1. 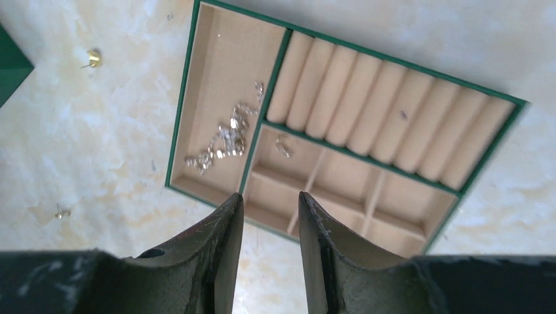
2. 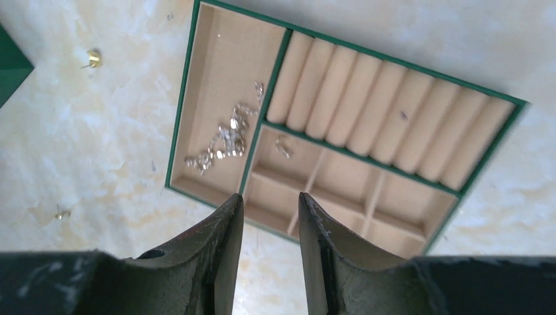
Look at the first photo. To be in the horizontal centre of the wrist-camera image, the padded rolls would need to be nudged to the left.
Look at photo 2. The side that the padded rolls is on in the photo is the right.
